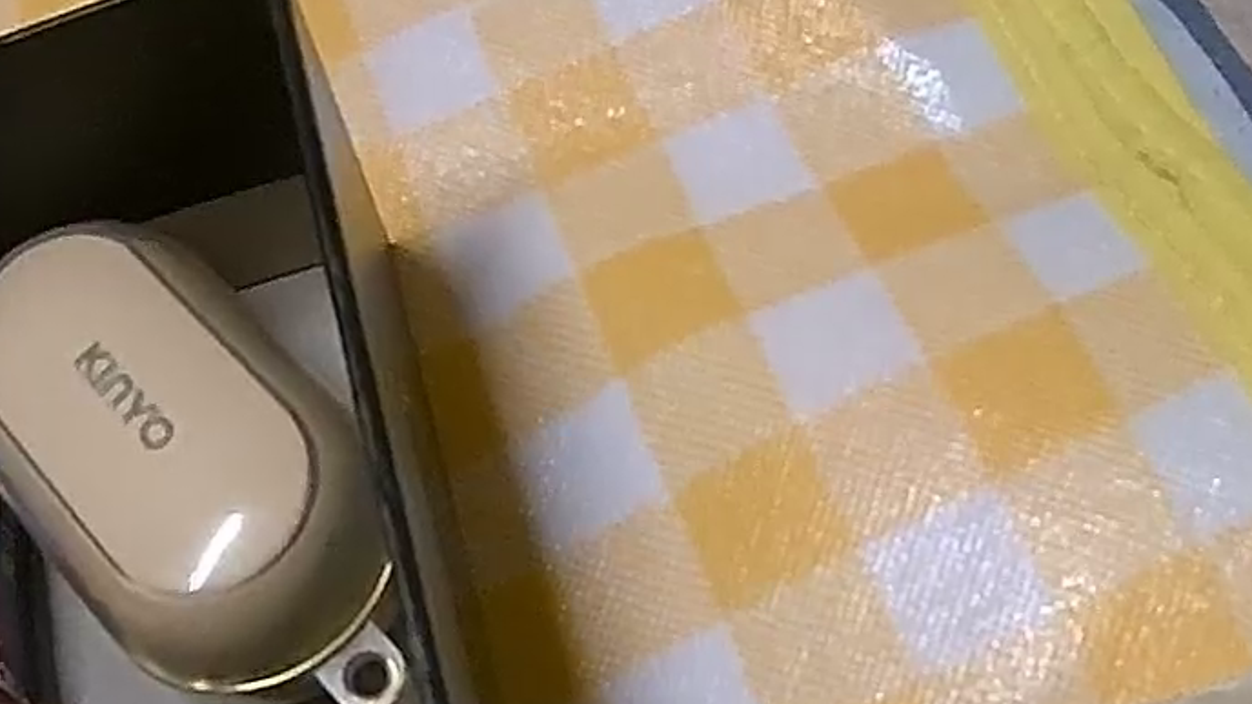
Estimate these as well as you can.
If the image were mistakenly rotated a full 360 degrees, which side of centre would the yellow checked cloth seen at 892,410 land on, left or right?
Right
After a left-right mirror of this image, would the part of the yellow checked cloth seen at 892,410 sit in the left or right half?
Left
